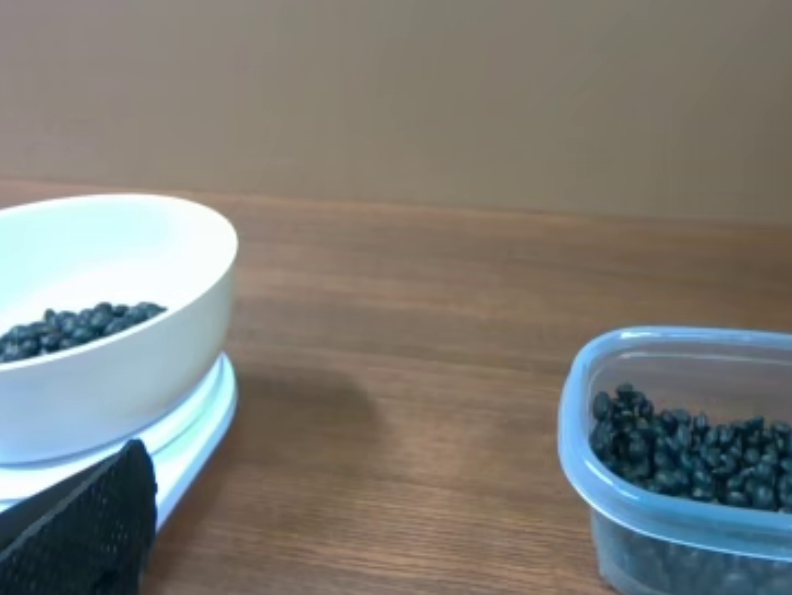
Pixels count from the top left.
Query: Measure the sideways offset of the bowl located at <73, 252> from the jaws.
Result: left by 0.24 metres
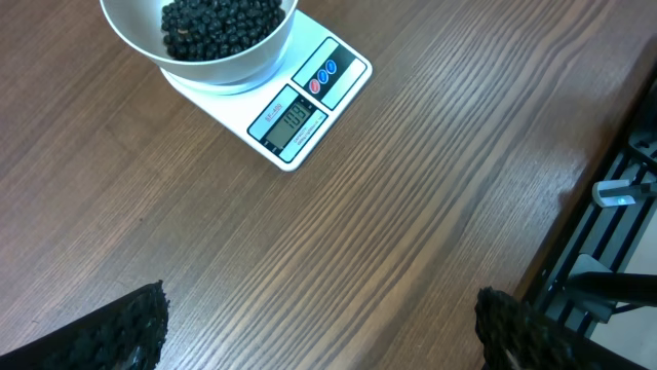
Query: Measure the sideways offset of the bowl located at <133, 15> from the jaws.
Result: left by 0.18 metres
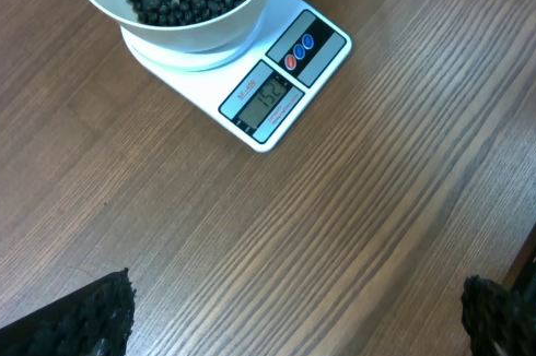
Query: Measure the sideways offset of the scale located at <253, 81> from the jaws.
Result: left by 0.05 metres
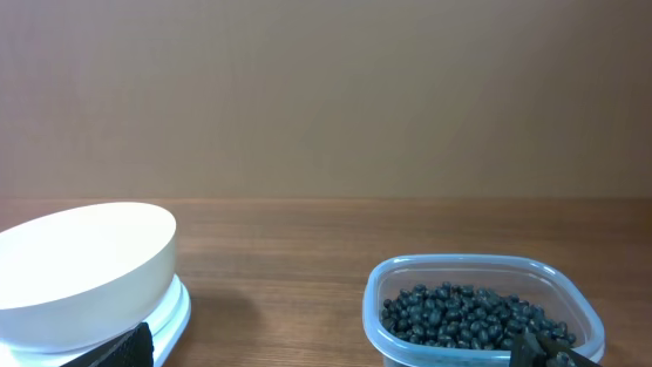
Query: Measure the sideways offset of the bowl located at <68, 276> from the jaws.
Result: left by 0.27 metres
